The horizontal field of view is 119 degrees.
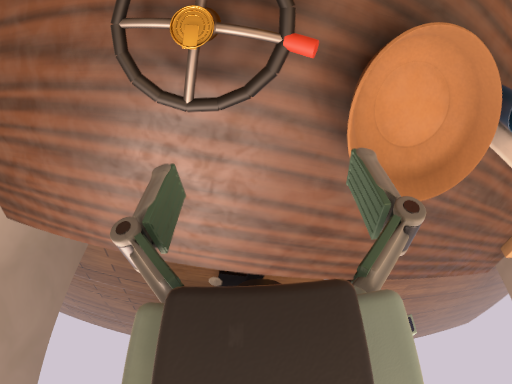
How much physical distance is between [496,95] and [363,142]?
8.88 inches

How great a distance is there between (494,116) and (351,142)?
0.247 meters

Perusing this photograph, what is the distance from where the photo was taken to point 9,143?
319 mm

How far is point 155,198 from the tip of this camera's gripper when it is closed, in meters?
0.060

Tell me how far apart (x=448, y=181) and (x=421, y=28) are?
247mm

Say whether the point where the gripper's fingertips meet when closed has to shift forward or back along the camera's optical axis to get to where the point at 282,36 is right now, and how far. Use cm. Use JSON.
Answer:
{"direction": "forward", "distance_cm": 6.7}

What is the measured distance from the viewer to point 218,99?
24.8 cm

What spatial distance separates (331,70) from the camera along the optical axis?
274 mm

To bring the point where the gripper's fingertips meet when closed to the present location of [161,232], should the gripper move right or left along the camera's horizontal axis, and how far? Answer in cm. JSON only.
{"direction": "left", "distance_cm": 4.9}

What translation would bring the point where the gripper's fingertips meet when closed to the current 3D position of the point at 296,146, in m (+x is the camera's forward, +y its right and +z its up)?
(0.213, 0.054, 0.055)

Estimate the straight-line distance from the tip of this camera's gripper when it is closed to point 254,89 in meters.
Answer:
0.140

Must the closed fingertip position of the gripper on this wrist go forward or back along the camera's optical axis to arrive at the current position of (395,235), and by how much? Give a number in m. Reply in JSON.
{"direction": "back", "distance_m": 0.056}

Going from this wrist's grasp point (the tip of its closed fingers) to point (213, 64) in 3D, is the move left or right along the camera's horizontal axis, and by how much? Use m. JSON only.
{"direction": "left", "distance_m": 0.057}

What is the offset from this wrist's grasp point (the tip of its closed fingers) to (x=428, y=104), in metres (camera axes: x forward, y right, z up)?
(0.149, 0.250, 0.118)

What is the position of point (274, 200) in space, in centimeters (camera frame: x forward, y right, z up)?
(41.7, 3.1, -1.4)

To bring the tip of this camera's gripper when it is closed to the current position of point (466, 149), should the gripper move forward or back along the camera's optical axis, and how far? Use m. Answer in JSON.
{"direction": "forward", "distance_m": 0.152}

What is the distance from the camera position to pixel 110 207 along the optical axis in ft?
1.415

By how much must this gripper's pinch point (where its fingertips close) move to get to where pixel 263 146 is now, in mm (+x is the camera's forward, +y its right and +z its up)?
(213, 6, 54)

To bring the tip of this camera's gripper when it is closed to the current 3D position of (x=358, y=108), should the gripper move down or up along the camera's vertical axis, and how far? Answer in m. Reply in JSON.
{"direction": "up", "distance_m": 0.095}

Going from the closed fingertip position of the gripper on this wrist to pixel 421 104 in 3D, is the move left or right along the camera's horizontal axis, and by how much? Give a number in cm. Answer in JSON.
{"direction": "right", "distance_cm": 23.7}
